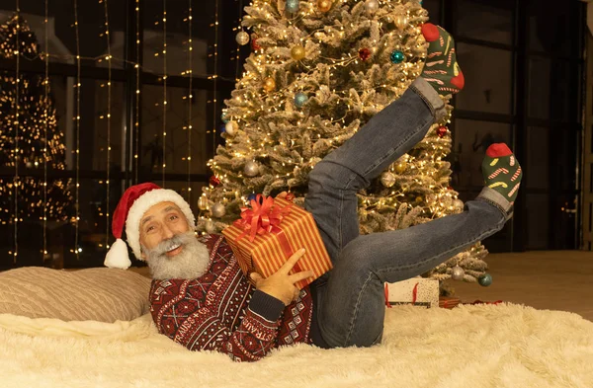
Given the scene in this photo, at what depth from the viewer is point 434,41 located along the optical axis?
190 centimetres

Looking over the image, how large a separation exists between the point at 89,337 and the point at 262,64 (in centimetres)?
195

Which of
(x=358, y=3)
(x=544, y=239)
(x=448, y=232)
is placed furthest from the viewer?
(x=544, y=239)

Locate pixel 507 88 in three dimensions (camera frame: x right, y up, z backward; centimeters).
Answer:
(238, 119, -758)

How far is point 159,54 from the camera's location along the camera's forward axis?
18.9 feet

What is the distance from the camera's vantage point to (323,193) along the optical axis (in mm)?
1894

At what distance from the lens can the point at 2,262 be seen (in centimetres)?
511

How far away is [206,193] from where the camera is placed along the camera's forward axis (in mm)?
3744

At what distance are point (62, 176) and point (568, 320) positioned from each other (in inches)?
165

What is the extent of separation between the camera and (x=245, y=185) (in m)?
3.50

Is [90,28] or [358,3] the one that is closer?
[358,3]

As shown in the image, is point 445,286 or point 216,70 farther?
point 216,70

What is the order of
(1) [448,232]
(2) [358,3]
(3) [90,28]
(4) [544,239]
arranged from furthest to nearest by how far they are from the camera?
(4) [544,239]
(3) [90,28]
(2) [358,3]
(1) [448,232]

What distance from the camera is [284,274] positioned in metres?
1.84

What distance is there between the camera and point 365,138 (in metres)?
1.82

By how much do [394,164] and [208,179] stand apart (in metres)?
2.81

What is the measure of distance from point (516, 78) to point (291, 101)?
16.3ft

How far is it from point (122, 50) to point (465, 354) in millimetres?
4552

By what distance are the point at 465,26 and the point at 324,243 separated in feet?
19.5

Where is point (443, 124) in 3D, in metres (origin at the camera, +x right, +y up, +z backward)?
(0.83, 0.39, -3.81)

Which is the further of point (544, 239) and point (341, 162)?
point (544, 239)

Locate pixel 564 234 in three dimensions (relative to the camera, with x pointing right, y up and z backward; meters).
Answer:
(3.22, -0.49, -8.05)

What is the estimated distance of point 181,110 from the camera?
229 inches
